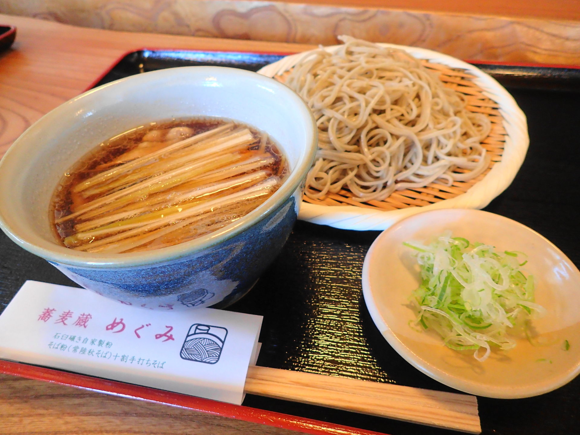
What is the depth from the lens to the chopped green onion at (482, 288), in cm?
21.3
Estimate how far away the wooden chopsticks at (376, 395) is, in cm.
18.3
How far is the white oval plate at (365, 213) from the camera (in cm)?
26.4
